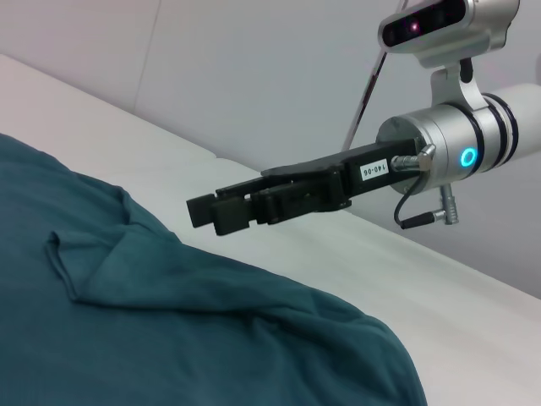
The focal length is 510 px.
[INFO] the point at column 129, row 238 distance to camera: 42.7 cm.
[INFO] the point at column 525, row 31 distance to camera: 64.1 cm.
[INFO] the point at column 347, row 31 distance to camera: 73.3 cm.
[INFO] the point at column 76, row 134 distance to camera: 69.3 cm.
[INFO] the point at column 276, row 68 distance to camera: 78.7 cm.
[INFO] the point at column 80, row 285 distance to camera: 36.0 cm.
